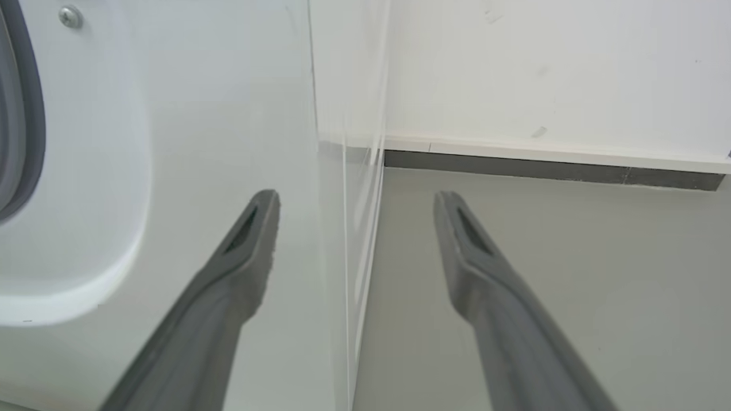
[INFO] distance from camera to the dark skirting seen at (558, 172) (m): 0.819
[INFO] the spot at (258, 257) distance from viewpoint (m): 0.088
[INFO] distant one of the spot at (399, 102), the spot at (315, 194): spot at (399, 102)
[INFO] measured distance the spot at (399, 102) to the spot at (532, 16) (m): 0.276
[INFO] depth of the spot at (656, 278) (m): 0.637
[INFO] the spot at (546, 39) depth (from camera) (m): 0.665
